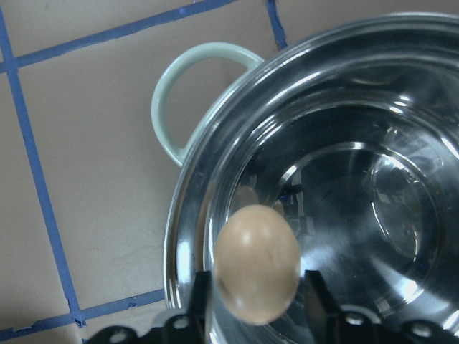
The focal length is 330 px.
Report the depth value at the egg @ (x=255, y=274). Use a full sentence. The estimated depth of the egg @ (x=255, y=274) from the camera is 0.145 metres.
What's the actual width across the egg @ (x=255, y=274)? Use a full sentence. Edge to edge, the egg @ (x=255, y=274) spans 0.040 metres.
